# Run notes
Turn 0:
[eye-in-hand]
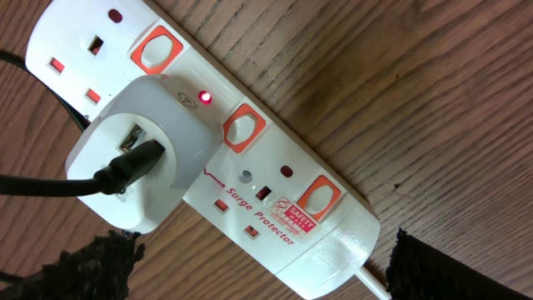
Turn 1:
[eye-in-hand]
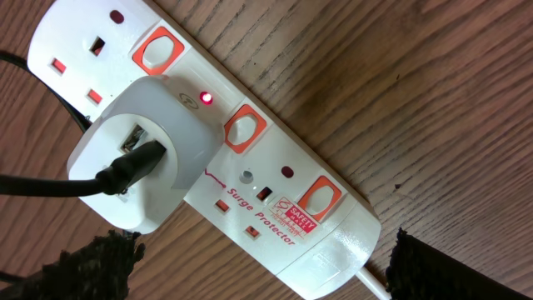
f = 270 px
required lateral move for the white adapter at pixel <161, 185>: Left
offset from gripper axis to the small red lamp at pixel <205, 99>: Left: 28 mm and up: 39 mm
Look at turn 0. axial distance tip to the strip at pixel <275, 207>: 44 mm
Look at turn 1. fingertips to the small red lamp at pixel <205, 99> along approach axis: 55 mm
